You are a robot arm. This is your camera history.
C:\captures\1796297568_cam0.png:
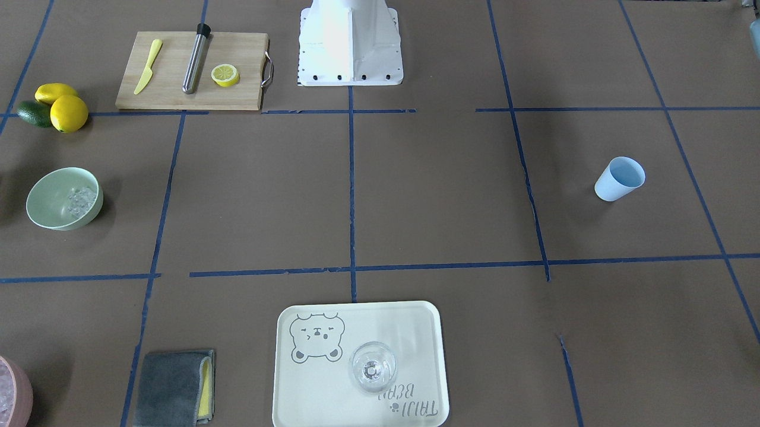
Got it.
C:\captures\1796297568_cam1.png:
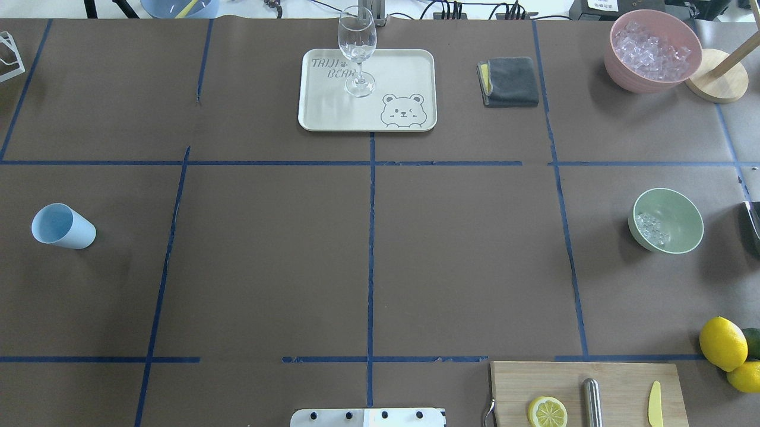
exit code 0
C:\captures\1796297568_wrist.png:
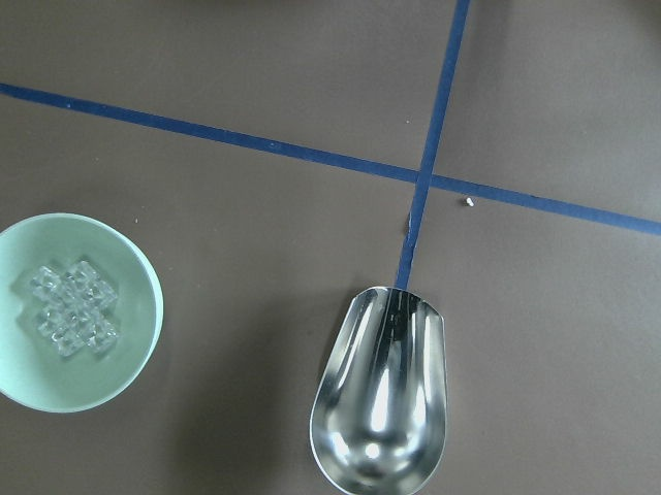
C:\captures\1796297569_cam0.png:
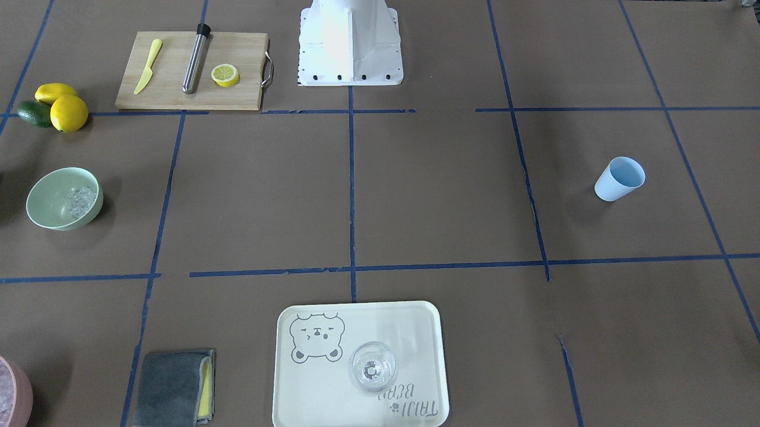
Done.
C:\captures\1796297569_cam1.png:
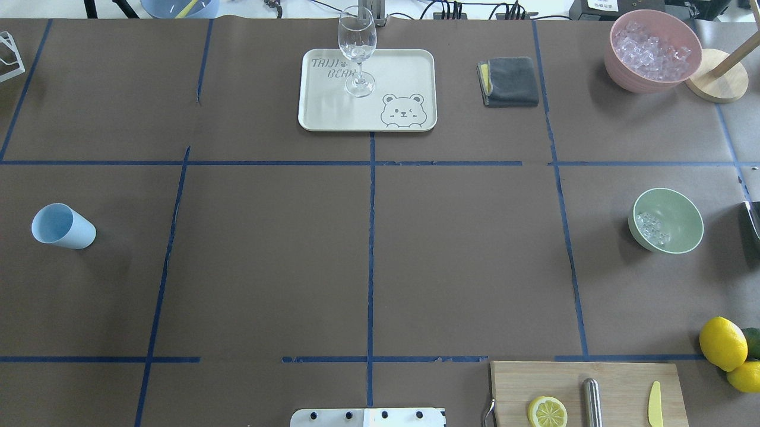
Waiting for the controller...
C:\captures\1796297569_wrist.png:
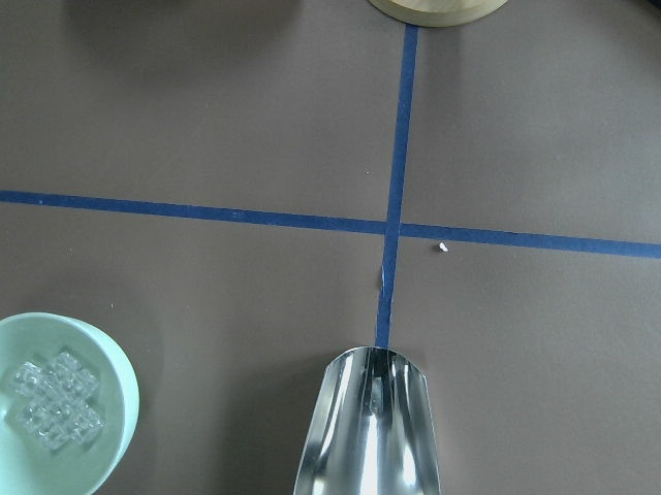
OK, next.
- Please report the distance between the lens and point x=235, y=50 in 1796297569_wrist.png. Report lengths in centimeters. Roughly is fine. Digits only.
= 38
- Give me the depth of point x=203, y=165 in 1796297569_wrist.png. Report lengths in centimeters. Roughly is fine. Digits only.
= 38
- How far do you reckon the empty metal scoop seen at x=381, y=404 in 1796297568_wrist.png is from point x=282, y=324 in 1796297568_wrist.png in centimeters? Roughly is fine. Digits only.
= 10
